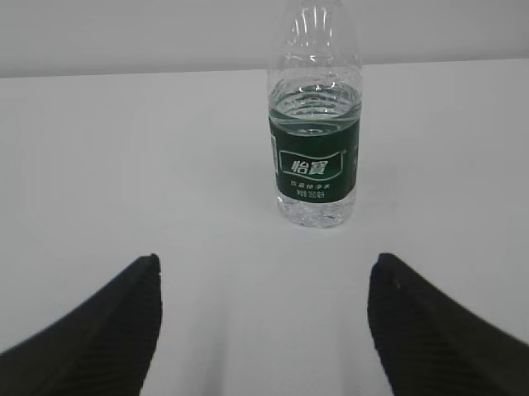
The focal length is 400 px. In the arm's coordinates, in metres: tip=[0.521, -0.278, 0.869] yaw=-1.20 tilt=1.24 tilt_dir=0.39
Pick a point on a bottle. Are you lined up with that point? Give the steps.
Bottle: pixel (314, 124)
Where the gripper would land if lowered straight down: below the picture
Gap right in the picture ≈ 0.032 m
Gap up in the picture ≈ 0.130 m
Picture right, in the arm's axes = (cos(yaw), sin(yaw)) = (cos(-1.20), sin(-1.20)) = (0.362, -0.932)
Picture up, in the arm's axes = (-sin(yaw), cos(yaw)) = (0.932, 0.362)
Move = gap right × picture right + gap up × picture up = 0.032 × (0.362, -0.932) + 0.130 × (0.932, 0.362) = (0.133, 0.017) m
New position = tip + move = (0.521, -0.278) + (0.133, 0.017) = (0.654, -0.261) m
Distance to move = √(0.133² + 0.017²) = 0.134 m
Lined up (within 0.02 m)? 0.134 ≥ 0.02, so no
